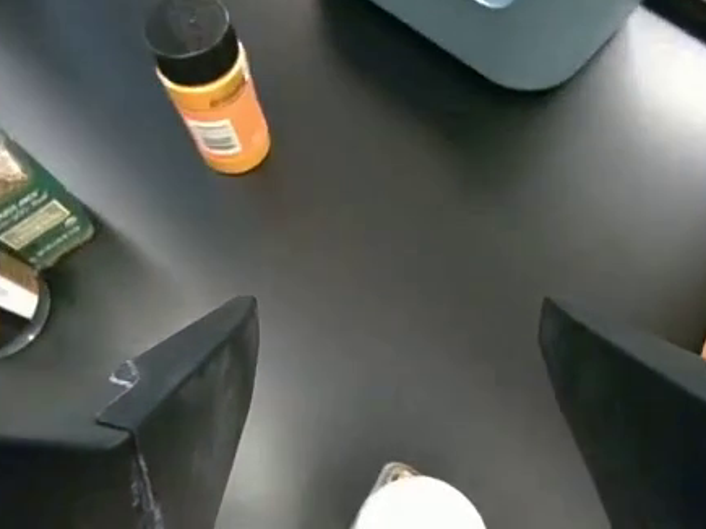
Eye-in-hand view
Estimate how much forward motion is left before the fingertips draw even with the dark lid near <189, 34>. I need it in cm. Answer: Roughly 18.0 centimeters
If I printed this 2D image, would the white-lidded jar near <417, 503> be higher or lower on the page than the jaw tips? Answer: Lower
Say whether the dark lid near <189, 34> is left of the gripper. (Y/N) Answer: Y
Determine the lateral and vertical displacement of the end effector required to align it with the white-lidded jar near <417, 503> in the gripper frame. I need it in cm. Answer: Right by 0.8 centimeters, down by 9.2 centimeters
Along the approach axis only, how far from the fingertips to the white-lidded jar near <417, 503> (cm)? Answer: Roughly 3.8 centimeters
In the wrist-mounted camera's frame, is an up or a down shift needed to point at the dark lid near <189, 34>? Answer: Up
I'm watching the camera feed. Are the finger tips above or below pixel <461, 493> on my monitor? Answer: Above
